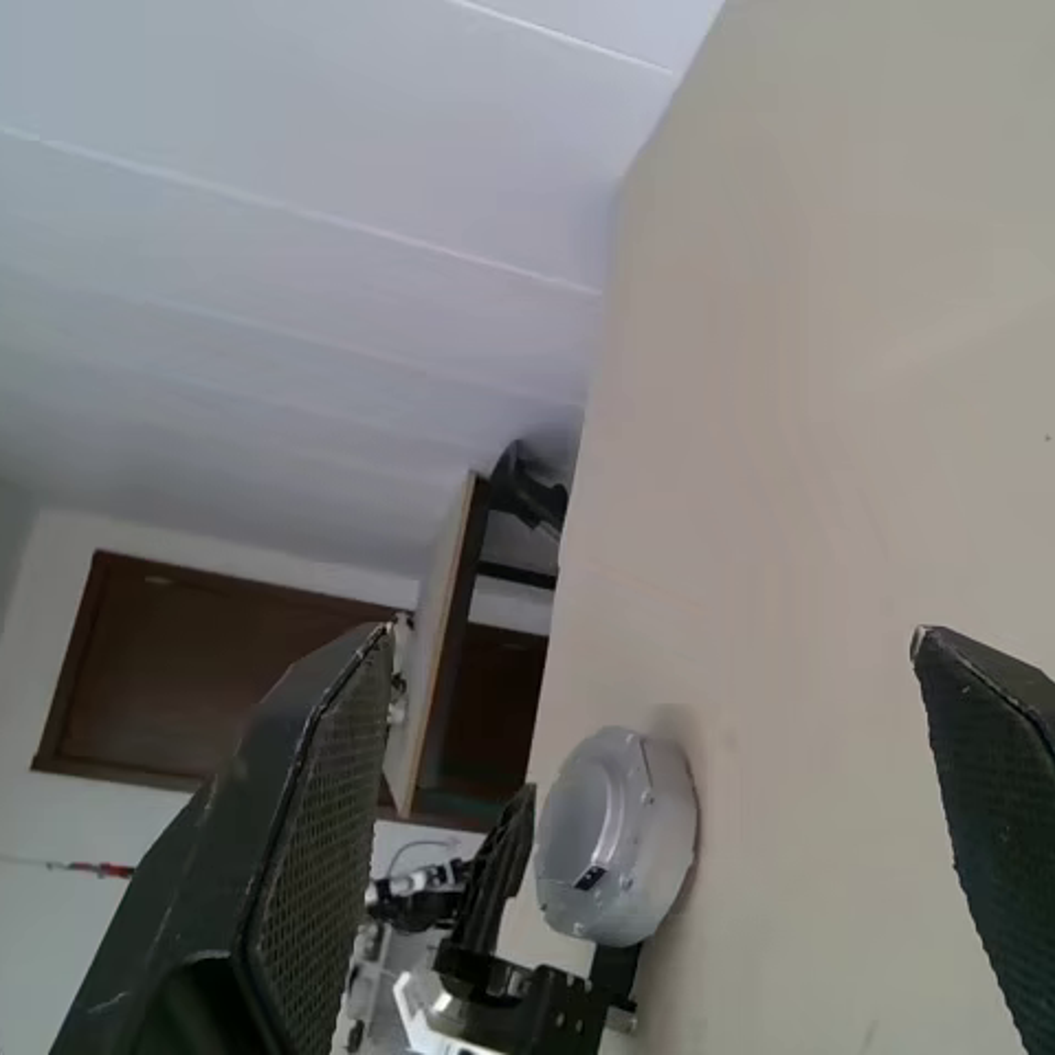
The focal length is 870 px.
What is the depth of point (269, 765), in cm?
7.7
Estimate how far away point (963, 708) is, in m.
0.093
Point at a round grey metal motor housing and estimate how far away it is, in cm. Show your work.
Position in the image: (618, 825)
Opposite edges: (586, 940), (648, 736)
Apparent size = √((648 - 586)² + (940 - 736)²) = 213 px
Physical size ≈ 9.5 cm
Distance = focal length · physical size / apparent size = 870 · 9.5 / 213 = 38.8 cm
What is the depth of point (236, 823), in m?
0.072
